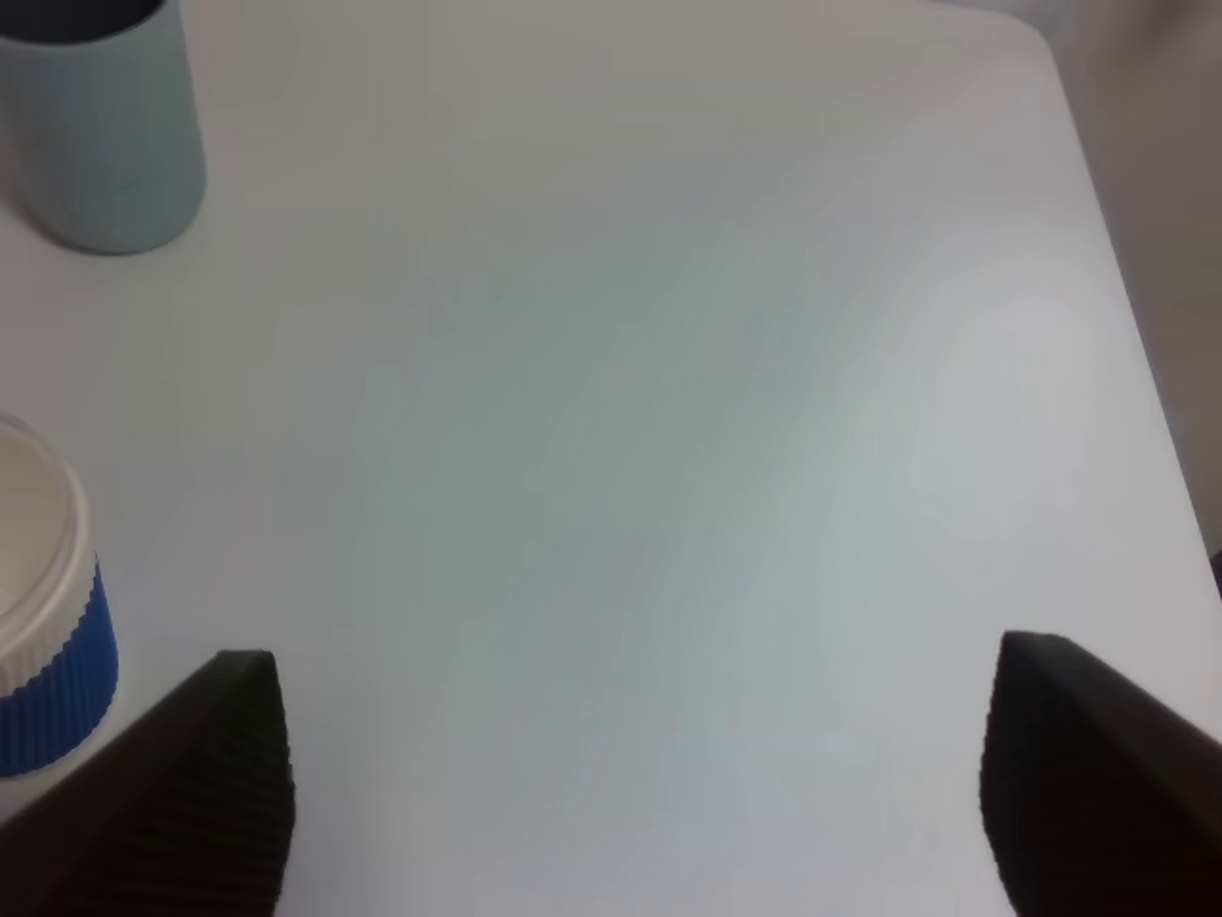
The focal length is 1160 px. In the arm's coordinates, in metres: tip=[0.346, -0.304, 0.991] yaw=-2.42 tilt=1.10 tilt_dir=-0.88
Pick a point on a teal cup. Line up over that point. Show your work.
Teal cup: at (96, 134)
Going straight down, the gripper lands: below the image
Error right in the image ~ -0.174 m
Error up in the image ~ 0.323 m
Image right, in the arm's axes = (cos(yaw), sin(yaw)) = (cos(-2.42), sin(-2.42)) = (-0.751, -0.661)
Image up, in the arm's axes = (-sin(yaw), cos(yaw)) = (0.661, -0.751)
Move = error right * image right + error up * image up = -0.174 * (-0.751, -0.661) + 0.323 * (0.661, -0.751) = (0.344, -0.128) m
Target = tip + move = (0.346, -0.304) + (0.344, -0.128) = (0.690, -0.432) m
Length of the move = sqrt(0.344**2 + (-0.128)**2) = 0.367 m
Lined up before the move (within 0.02 m)? 0.367 >= 0.02, so no
